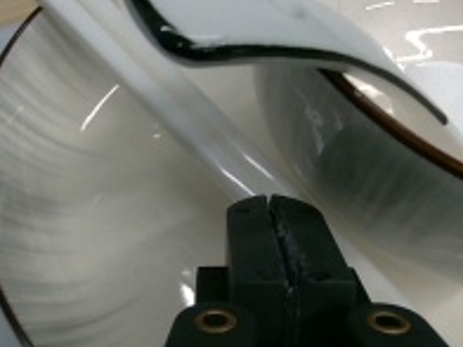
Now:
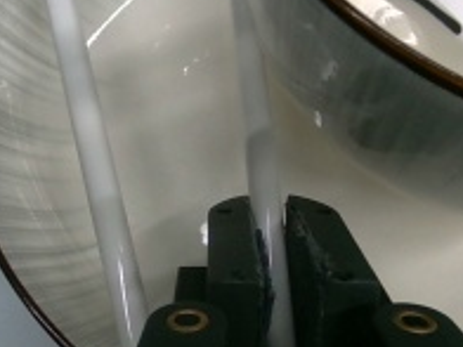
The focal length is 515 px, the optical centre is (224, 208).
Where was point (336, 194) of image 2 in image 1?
hidden
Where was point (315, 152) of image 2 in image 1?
hidden
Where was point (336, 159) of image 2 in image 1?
hidden
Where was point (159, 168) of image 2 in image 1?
[159, 239]
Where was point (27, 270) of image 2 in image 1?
[48, 346]
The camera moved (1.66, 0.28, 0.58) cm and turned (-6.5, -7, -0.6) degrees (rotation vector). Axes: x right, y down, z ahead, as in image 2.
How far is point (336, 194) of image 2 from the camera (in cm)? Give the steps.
Match in image 1: hidden, so can't triangulate
Depth ≈ 13.0 cm
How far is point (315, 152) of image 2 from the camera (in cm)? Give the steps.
Match in image 1: hidden, so can't triangulate
Depth ≈ 13.5 cm
